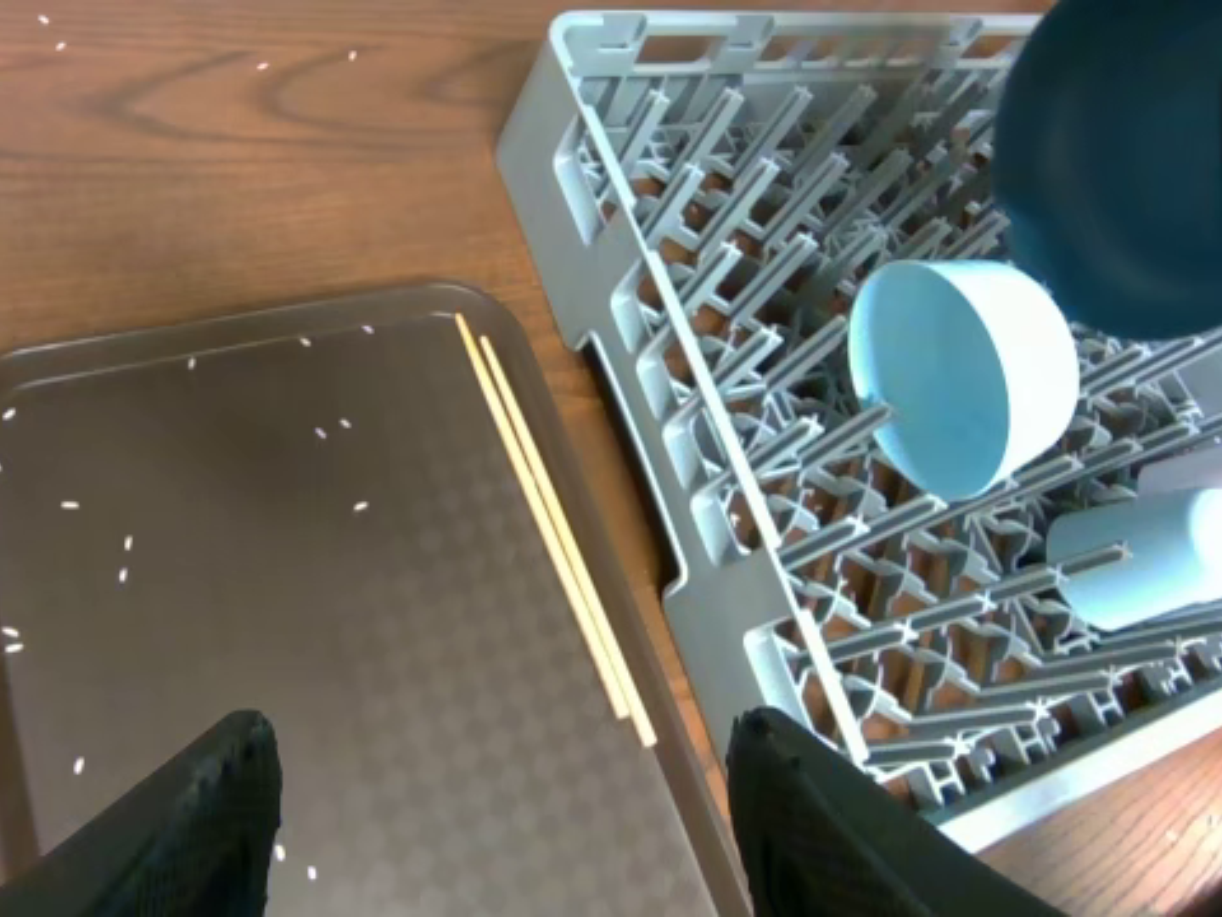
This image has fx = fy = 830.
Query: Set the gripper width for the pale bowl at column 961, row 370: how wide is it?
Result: I'd say 10.1cm.
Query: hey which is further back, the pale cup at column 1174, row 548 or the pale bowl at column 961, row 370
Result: The pale cup is deeper.
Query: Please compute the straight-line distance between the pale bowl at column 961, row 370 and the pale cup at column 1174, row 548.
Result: My estimate is 20.0cm.
